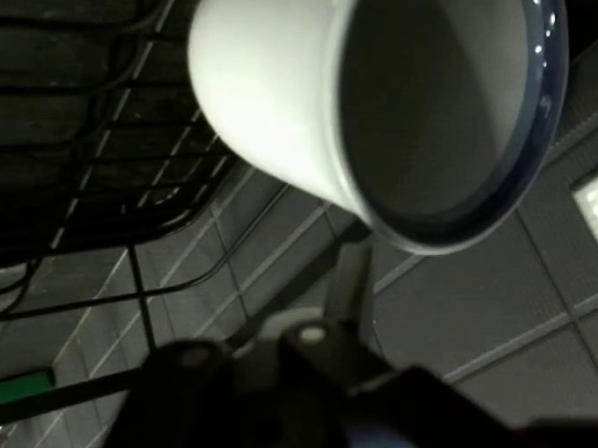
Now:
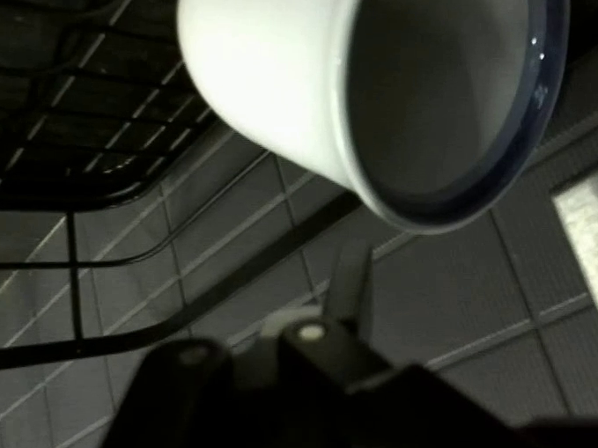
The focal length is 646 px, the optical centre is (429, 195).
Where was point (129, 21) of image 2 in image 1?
[151, 69]
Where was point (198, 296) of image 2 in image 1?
[259, 308]
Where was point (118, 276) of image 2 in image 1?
[185, 297]
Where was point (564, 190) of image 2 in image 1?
[583, 185]
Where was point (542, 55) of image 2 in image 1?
[544, 63]
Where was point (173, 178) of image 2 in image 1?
[220, 200]
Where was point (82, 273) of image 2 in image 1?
[150, 299]
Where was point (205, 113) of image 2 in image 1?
hidden
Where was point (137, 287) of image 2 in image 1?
[203, 305]
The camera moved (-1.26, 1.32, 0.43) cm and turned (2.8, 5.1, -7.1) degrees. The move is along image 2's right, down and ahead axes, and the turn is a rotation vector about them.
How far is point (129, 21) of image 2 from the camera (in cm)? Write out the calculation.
In image 1: (151, 69)
Lens distortion: small
With the camera's turn undone = (151, 69) rotated by (-2.8, -5.1, 7.1) degrees = (100, 59)
Shift in y = 59 − 21 = 38 px
Pixels from centre = 59 − 195 = -136 px
Depth = (focal length × move down − pixels from centre × move ahead) / shift = (646 × 1.32 − (-136) × 0.43) / 38 = (852.72 − (-58.48)) / 38 = 911.2 / 38 = 24.0 cm
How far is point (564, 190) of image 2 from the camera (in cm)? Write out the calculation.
In image 1: (583, 185)
Lens distortion: small
With the camera's turn undone = (583, 185) rotated by (-2.8, -5.1, 7.1) degrees = (522, 232)
Shift in x = 522 − 564 = -42 px
Pixels from centre = 522 − 429 = 93 px
Depth = (focal length × move right − pixels from centre × move ahead) / shift = (646 × (-1.26) − 93 × 0.43) / (-42) = (-813.96 − 39.99) / (-42) = -853.95 / (-42) = 20.3 cm
